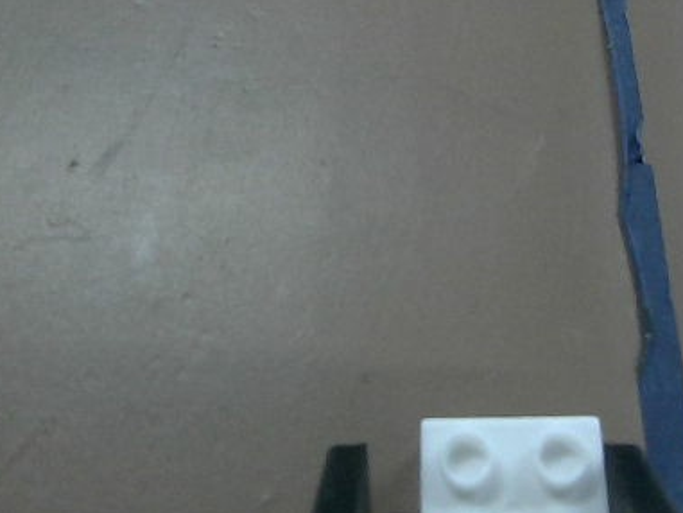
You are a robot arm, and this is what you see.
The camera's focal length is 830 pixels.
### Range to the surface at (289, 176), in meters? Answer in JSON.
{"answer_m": 0.199}

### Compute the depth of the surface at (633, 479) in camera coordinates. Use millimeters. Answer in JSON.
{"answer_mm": 140}

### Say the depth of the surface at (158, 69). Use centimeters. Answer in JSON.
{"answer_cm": 21.7}

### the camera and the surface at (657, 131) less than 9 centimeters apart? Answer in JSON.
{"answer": false}

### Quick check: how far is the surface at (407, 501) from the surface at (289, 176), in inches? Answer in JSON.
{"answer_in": 3.1}

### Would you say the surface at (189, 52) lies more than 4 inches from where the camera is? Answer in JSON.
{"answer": true}

